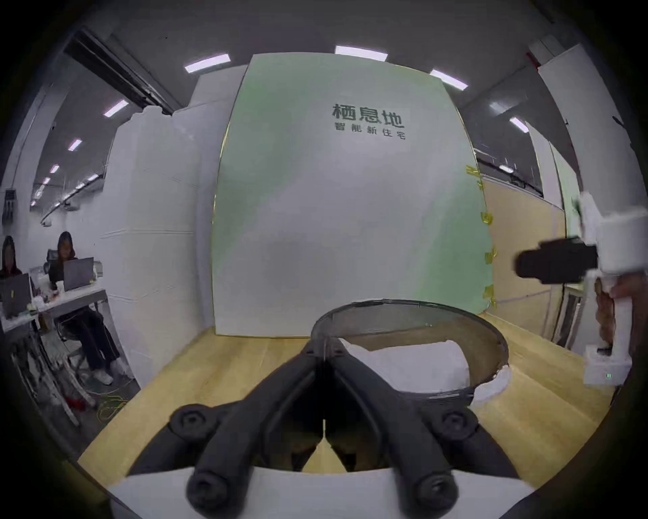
1. What's the camera depth reading for point (418, 105) (millimeters)? Just the number.
671
2. Looking at this photo, what's the depth of point (190, 218) (millimeters)? Just the number.
511
3. From this vantage point, how far off is point (167, 217) (millimeters)? Just the number.
399
4. Please report the distance between the lens and point (177, 168). I need it in millimeters. Just the number.
409
